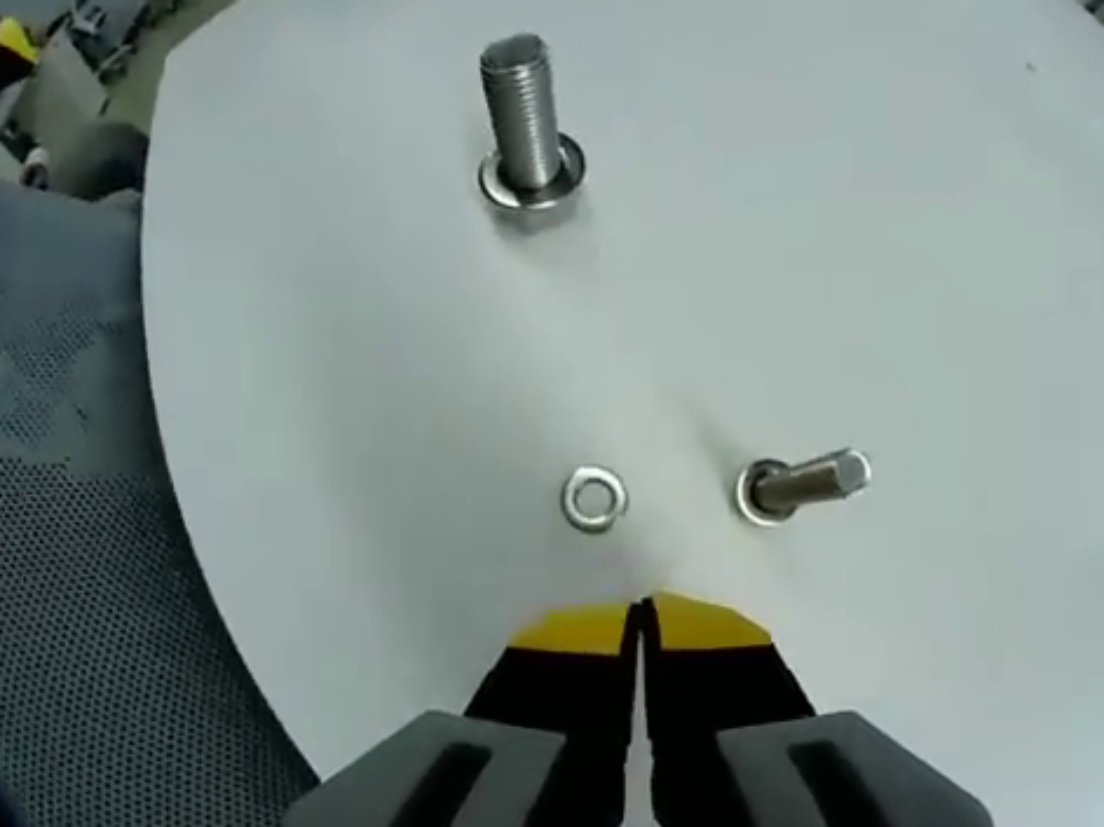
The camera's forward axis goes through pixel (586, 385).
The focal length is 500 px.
What is the camera-relative position of the small steel washer, in inches, with the axes x forward, y left, z up?
5.5, 0.3, -1.4
Output the position of the smaller bolt relative to the camera: x, y, z in inches, axes x forward, y left, z up.
4.0, -1.6, -0.9
Where in 3D space is the large threaded stud, relative to the camera? Use the camera axes x forward, y left, z up and give the answer in inches.
5.0, 1.1, 2.8
